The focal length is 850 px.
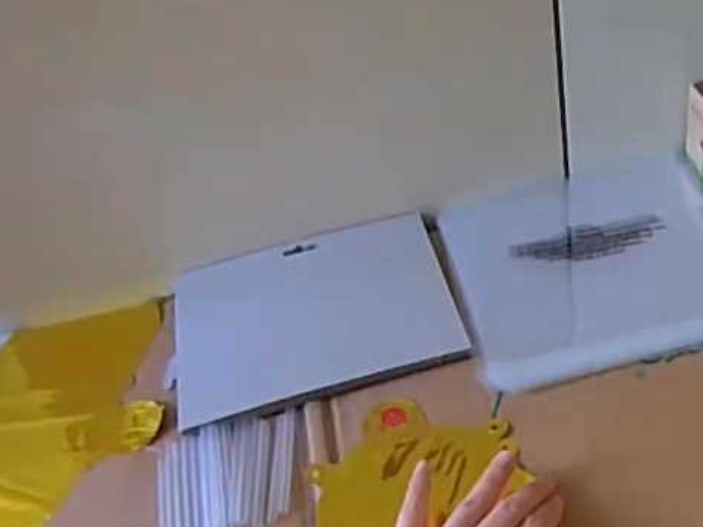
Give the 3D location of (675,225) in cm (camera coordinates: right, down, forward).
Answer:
(24.7, -3.1, 61.8)

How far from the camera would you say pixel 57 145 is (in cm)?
64.9

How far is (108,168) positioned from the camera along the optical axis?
2.182ft

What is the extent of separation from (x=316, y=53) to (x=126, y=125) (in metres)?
0.145

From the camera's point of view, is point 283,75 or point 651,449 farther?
point 283,75

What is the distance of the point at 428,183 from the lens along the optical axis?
0.723m

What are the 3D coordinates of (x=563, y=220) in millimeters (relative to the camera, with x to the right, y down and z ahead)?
(170, -34, 662)

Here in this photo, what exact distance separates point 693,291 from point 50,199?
1.498 ft

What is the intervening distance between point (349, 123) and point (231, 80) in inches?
3.65

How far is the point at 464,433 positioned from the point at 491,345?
7.3 centimetres

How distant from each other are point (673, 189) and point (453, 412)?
0.933ft

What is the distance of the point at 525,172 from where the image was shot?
2.335ft

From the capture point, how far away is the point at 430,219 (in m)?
0.693

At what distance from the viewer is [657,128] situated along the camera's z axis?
2.297 feet

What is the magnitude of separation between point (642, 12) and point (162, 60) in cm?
36.4

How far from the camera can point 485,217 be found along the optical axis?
2.237 feet

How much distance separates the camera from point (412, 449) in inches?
20.27

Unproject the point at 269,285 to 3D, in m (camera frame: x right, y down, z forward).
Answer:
(-0.056, 0.019, 0.671)

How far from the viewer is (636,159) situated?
70.5 centimetres

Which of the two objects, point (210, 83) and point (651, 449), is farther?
point (210, 83)
